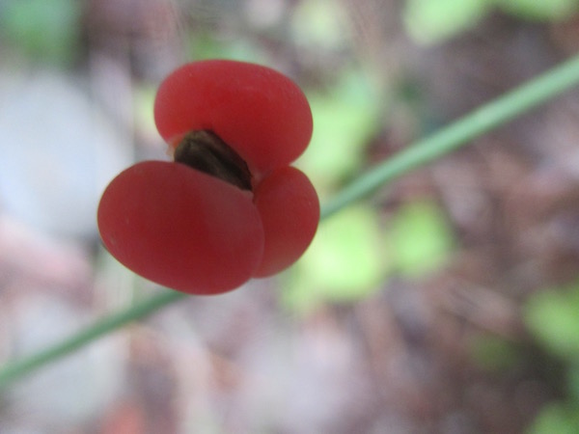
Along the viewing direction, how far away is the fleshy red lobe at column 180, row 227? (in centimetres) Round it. 4 centimetres.
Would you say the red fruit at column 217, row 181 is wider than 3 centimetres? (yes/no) no
